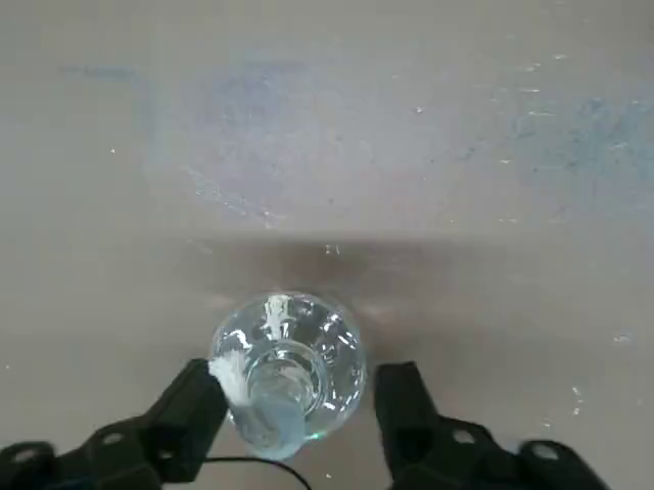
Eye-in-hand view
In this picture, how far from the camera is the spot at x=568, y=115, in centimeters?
22.1 centimeters
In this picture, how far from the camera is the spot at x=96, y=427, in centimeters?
24.3 centimeters
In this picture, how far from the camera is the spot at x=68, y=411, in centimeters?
24.2 centimeters
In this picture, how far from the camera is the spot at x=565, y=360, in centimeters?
23.7 centimeters
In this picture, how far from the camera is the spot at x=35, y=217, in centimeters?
22.8 centimeters
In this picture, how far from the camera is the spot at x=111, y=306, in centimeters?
23.4 centimeters
